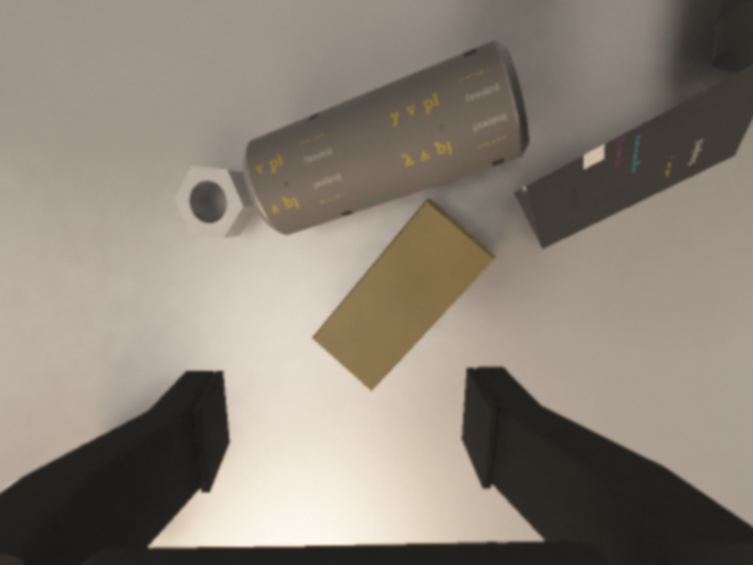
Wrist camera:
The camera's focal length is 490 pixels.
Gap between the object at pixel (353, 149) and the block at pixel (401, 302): 0.5 centimeters
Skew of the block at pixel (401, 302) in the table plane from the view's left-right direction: 50 degrees
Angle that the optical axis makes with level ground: 76 degrees
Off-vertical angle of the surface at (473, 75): 66 degrees
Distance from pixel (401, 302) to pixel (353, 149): 8.2 centimeters
